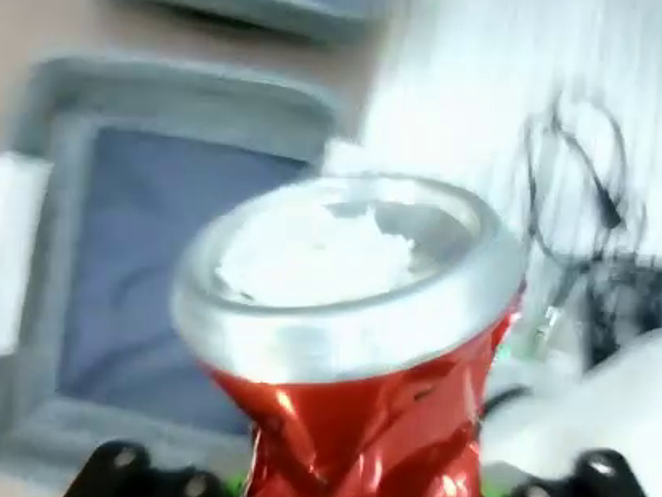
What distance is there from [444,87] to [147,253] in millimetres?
359

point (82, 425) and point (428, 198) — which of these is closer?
point (428, 198)

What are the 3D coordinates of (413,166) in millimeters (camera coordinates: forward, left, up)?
(594, -85, 85)

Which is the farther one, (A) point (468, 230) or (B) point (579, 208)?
(B) point (579, 208)

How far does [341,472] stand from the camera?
0.301ft

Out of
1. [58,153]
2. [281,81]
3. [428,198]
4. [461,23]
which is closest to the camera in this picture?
[428,198]

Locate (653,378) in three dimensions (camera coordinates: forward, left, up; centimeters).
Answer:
(26.3, -16.6, -6.5)

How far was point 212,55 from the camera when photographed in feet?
1.432

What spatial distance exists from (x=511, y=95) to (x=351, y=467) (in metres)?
0.596

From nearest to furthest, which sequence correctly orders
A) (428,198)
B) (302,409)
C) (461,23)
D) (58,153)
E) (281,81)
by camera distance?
1. (302,409)
2. (428,198)
3. (281,81)
4. (58,153)
5. (461,23)

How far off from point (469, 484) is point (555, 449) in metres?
0.247

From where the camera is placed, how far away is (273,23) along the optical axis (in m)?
0.397

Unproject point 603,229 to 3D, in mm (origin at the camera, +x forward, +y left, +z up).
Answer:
(623, -314, 25)

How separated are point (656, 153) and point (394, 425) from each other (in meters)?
0.695

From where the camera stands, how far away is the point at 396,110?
1.943ft

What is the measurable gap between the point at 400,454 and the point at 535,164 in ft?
1.904

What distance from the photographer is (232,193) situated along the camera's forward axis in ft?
1.440

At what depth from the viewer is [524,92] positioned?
0.617m

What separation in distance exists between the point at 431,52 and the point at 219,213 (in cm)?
31.1

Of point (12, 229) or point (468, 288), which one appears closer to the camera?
point (468, 288)

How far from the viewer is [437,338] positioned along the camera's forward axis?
0.288 ft

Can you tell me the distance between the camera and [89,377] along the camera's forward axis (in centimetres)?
42.1

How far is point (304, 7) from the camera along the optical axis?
1.172 ft
